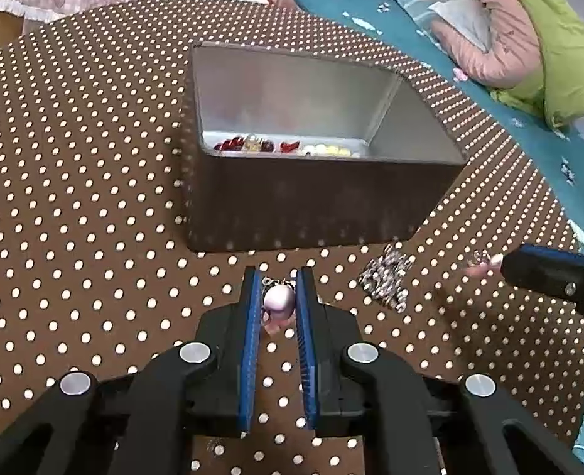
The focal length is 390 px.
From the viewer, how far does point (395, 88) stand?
246 millimetres

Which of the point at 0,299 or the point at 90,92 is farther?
the point at 90,92

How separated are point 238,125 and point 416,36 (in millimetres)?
1399

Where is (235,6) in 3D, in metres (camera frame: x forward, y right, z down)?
(0.400, -0.067, -0.275)

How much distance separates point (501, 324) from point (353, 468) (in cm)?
13.7

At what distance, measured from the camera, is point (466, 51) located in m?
1.22

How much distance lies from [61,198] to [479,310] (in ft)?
0.85

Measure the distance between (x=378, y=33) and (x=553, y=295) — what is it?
132.6cm

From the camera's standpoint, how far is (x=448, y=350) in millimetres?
200

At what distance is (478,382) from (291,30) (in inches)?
16.52

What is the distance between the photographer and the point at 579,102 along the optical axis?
3.508 feet

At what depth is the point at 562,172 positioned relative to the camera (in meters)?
1.03

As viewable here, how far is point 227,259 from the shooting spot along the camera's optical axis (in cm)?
19.8

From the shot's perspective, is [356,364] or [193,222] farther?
[193,222]

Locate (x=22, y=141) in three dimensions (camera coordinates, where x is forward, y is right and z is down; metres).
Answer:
(0.198, -0.173, -0.056)

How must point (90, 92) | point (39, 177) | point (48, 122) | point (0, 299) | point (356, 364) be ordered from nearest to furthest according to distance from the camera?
point (356, 364) < point (0, 299) < point (39, 177) < point (48, 122) < point (90, 92)

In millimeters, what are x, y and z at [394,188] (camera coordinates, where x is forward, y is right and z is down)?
(191, 52, -24)

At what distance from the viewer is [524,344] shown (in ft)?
0.71

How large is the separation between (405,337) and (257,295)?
0.12m

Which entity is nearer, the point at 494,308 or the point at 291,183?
the point at 291,183

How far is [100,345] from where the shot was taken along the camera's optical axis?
0.495 feet

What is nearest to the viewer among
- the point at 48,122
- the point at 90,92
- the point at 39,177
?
the point at 39,177

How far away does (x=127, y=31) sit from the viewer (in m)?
0.31
